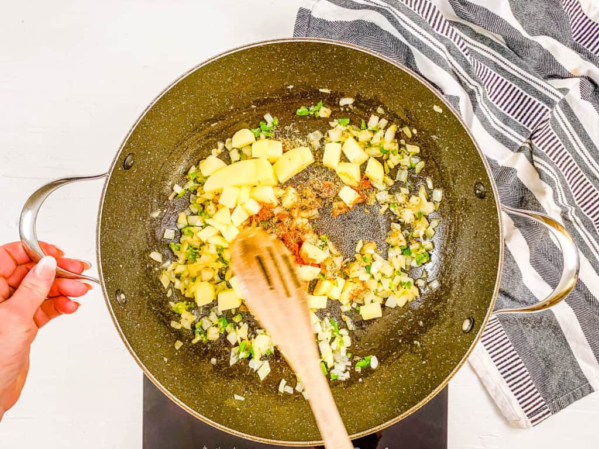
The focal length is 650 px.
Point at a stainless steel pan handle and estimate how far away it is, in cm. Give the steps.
Position in the image: (31, 220)
Endpoints: (48, 182), (57, 275)
Size in the image = √((57 - 48)² + (275 - 182)²) = 93 px
Physical size ≈ 7.0 cm
Distance = focal length · physical size / size in the image = 650 · 7.0 / 93 = 48.9 cm
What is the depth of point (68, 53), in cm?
61.4
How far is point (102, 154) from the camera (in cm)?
60.7
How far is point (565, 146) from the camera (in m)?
0.581
